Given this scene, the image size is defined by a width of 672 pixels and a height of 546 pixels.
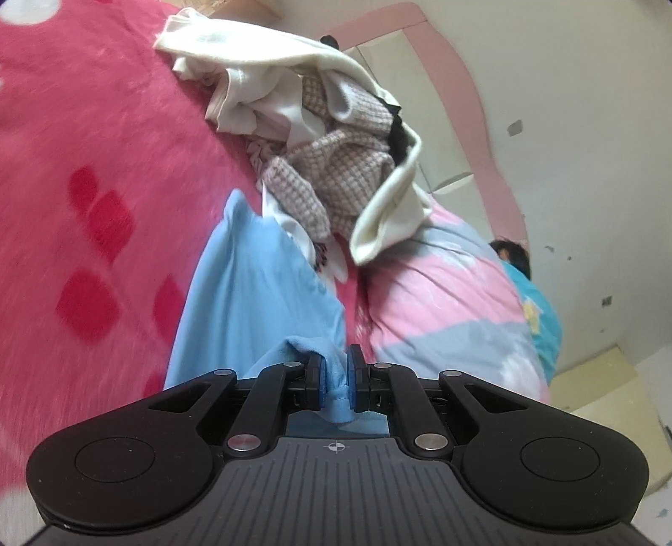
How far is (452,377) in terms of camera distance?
3.72 inches

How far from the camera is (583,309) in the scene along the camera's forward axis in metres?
1.457

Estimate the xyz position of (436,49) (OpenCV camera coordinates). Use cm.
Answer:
(37.9, -84.7, 93.5)

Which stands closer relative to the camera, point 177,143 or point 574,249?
point 177,143

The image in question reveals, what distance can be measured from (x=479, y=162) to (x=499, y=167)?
0.129m

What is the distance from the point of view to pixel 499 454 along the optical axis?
0.172 ft

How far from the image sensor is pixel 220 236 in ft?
0.973

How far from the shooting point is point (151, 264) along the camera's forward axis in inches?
8.70

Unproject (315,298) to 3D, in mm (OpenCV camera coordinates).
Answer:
(-26, 33, 410)

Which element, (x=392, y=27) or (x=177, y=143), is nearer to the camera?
(x=177, y=143)

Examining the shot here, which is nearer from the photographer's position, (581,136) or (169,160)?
(169,160)

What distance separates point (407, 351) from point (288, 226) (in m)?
0.292

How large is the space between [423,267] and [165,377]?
0.516 m

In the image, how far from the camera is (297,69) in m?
0.381

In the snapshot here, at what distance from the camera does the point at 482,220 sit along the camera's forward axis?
122.5 cm

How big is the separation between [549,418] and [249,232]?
13.38 inches

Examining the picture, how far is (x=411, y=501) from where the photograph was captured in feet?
0.148

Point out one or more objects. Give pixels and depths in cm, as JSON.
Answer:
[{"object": "pink headboard", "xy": [464, 83], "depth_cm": 99.6}]
